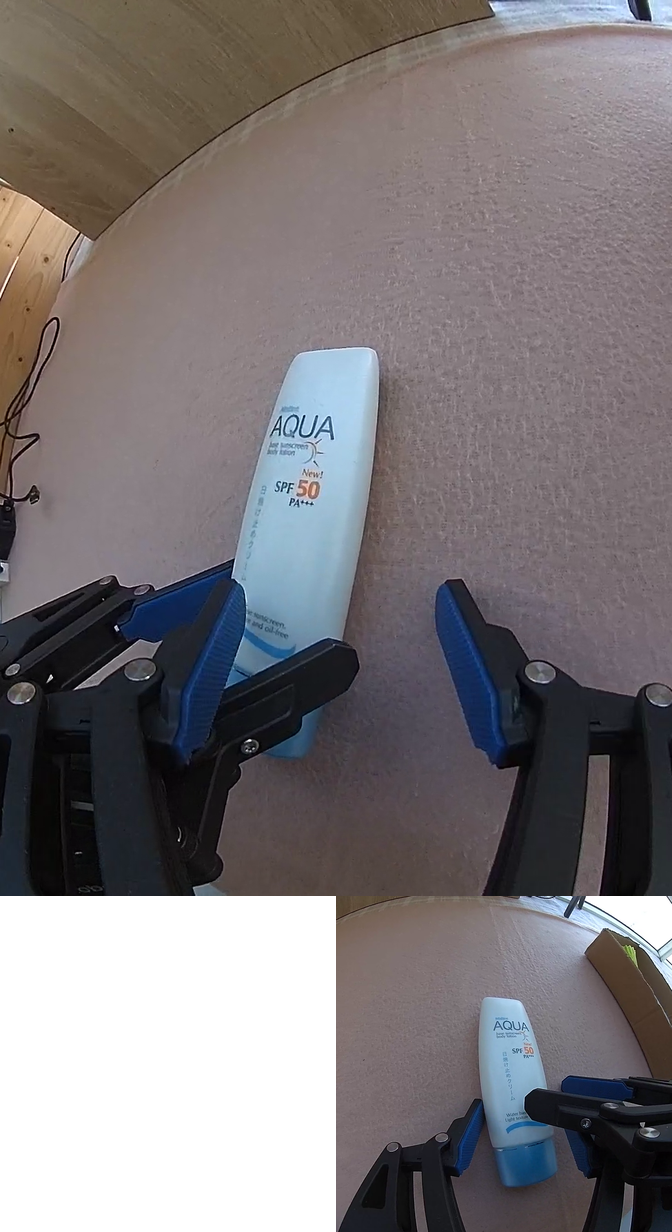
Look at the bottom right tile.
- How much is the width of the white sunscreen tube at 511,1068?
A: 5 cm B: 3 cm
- A
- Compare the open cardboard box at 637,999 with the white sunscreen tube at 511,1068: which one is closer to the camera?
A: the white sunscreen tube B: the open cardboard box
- A
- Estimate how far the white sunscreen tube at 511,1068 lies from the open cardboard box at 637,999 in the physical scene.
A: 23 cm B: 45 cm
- A
